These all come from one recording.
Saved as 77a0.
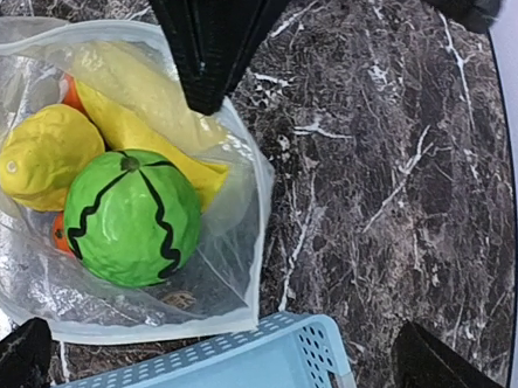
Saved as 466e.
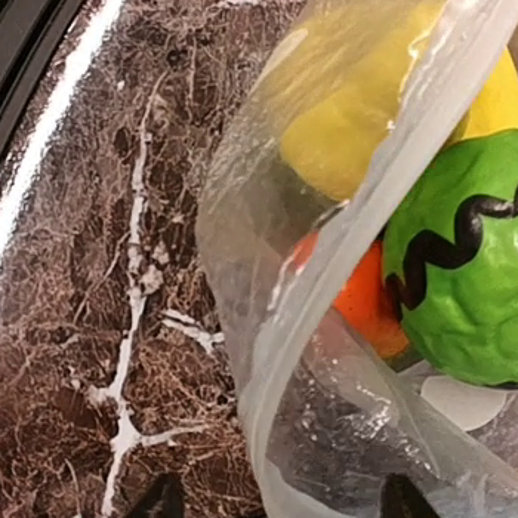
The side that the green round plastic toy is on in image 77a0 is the left.
